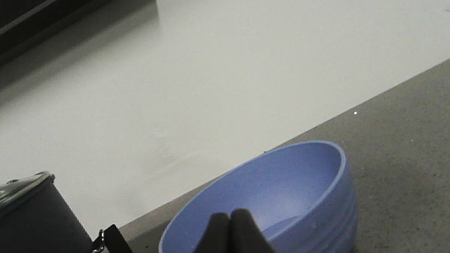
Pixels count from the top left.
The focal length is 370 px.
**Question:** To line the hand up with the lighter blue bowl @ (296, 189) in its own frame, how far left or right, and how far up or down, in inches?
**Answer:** You'd move 2.4 inches to the right and 3.4 inches down.

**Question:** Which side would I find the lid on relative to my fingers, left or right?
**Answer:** It's left for the lid.

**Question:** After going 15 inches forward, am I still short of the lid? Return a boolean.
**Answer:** False

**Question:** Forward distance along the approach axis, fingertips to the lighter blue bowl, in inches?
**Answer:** 7.6 inches along the approach axis.

